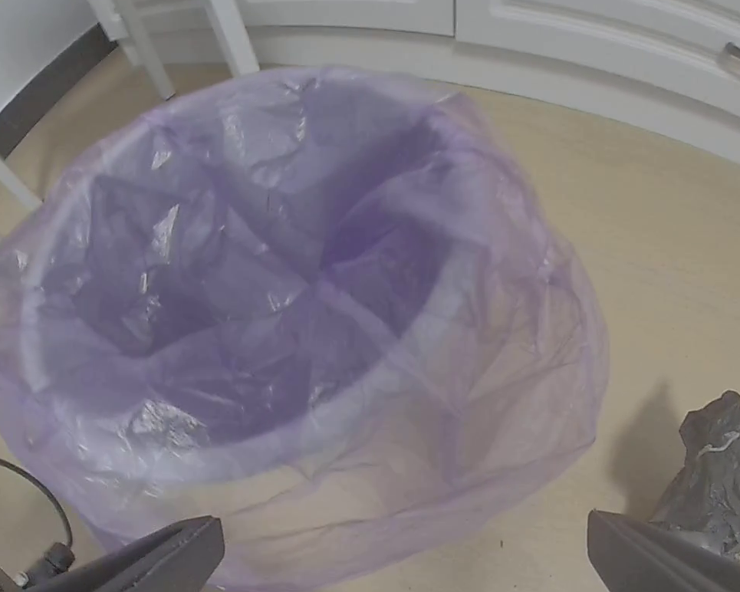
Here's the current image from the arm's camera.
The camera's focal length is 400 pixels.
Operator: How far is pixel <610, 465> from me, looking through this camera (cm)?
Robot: I'd estimate 29.4 cm.
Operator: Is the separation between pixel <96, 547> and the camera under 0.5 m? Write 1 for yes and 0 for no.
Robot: 1
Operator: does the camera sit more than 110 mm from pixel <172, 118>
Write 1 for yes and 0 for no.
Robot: 1
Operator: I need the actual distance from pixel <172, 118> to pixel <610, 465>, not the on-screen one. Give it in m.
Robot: Close to 0.424 m.
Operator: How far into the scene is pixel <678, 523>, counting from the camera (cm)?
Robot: 19.2 cm or so.
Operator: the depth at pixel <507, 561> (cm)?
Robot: 27.0 cm.
